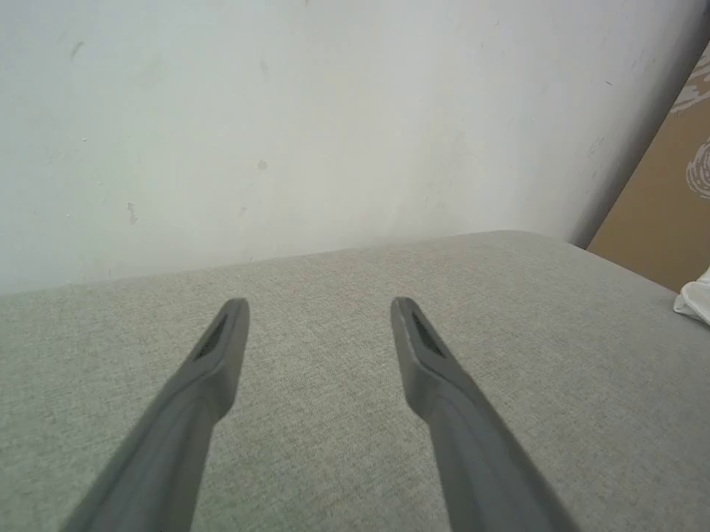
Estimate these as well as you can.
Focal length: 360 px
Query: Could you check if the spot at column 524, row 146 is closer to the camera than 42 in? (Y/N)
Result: Y
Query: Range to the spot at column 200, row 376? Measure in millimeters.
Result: 72 mm
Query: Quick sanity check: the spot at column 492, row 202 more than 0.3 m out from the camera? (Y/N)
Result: Y
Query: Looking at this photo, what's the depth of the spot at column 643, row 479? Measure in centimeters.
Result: 17.4 cm
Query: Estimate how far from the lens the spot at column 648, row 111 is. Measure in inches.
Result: 34.8 in
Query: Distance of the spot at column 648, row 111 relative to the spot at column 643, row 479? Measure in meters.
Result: 1.025 m
